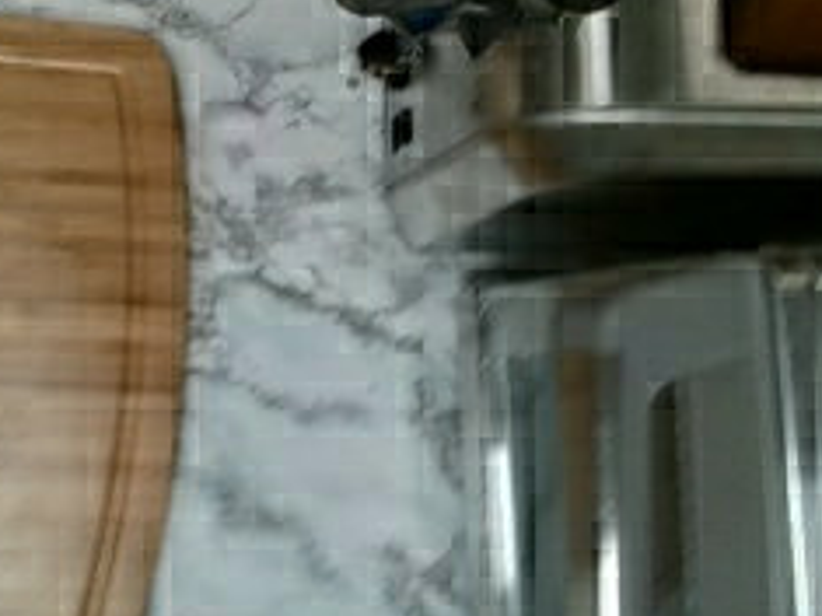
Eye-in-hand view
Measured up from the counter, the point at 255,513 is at 0 centimetres.
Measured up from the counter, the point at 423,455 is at 0 centimetres.
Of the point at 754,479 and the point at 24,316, the point at 754,479 is higher.
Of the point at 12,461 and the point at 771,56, the point at 12,461 is lower.
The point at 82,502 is 2 centimetres above the counter.
